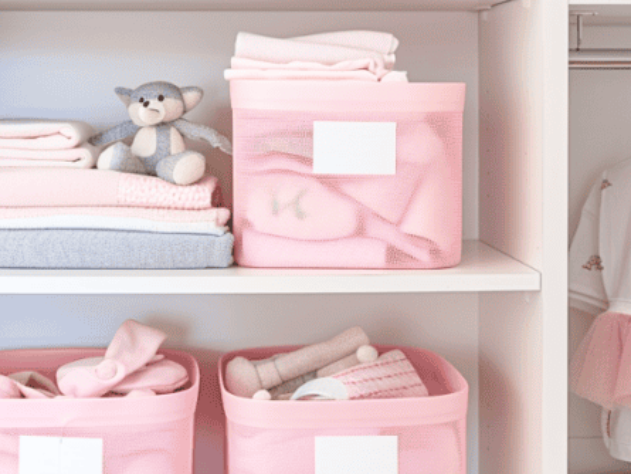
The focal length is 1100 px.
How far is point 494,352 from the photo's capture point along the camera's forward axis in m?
1.60

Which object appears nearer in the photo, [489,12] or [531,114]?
[531,114]

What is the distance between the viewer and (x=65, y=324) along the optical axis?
168cm

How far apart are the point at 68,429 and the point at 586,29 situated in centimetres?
97

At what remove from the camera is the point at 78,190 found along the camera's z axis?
4.49 ft

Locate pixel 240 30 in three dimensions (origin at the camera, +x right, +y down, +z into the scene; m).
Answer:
(-0.11, -0.31, 1.66)

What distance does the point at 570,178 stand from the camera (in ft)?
5.51

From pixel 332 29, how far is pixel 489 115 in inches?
10.6

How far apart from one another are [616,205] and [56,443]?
825 millimetres

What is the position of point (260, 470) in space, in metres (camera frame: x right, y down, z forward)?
(-0.07, 0.28, 1.33)

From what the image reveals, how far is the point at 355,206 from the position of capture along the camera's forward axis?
1337mm

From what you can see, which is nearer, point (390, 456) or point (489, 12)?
point (390, 456)

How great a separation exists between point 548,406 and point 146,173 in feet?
1.93

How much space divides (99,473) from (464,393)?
17.9 inches

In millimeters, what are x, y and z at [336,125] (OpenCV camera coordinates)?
(26, -134, 1322)

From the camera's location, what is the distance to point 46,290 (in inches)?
50.0

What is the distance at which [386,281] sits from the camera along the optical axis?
1280 mm

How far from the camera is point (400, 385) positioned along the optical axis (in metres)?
1.42

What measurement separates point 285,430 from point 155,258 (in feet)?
0.86

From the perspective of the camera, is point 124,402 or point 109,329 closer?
point 124,402

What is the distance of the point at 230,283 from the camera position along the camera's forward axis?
1.27 metres
